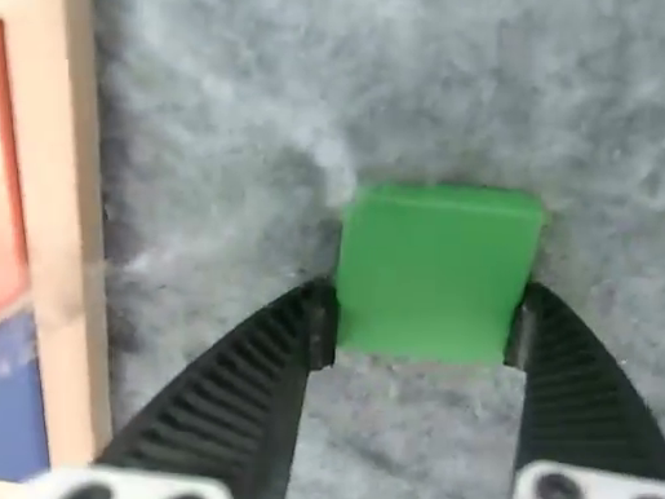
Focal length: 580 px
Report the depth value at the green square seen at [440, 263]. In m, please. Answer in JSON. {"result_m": 0.107}
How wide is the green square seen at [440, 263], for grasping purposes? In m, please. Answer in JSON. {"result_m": 0.035}
